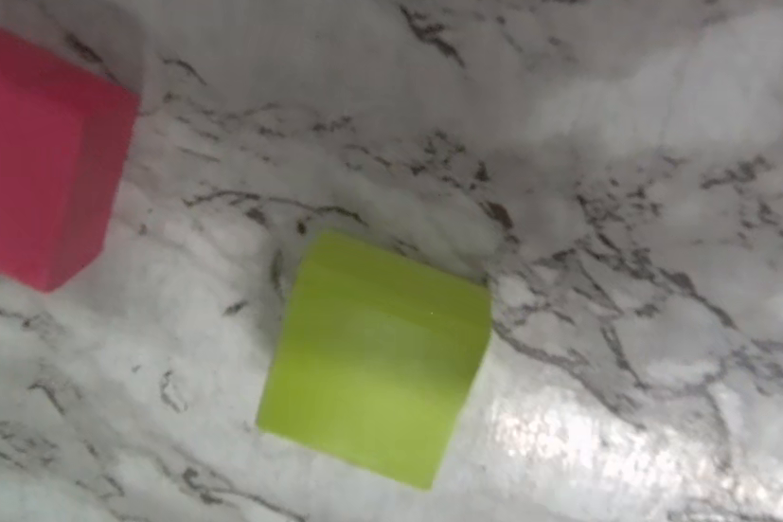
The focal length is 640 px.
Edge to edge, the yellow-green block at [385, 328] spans 3 cm.
